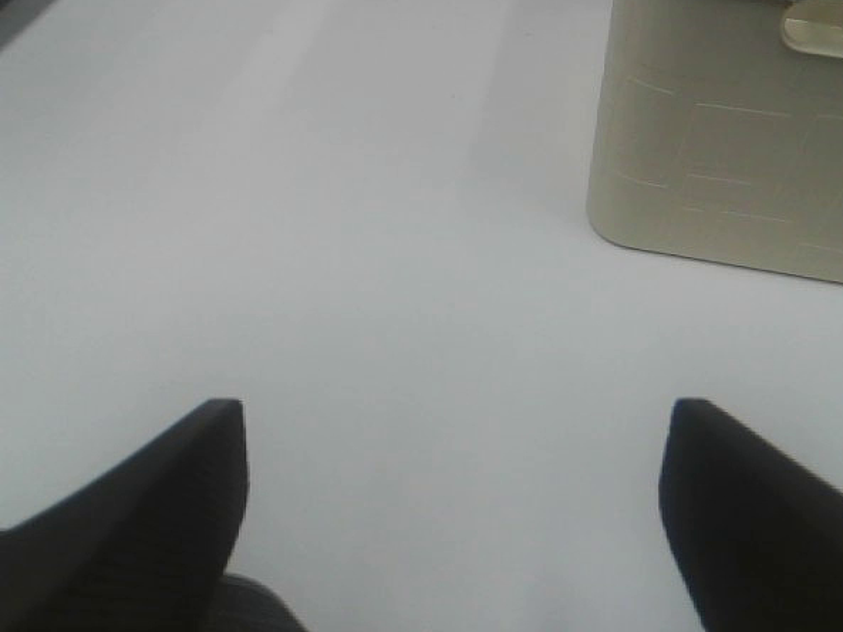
the beige bin near (738, 164) offset left or right of the jaws: 16 cm to the right
forward fingertip travel left to the beige bin near (738, 164): 28 cm
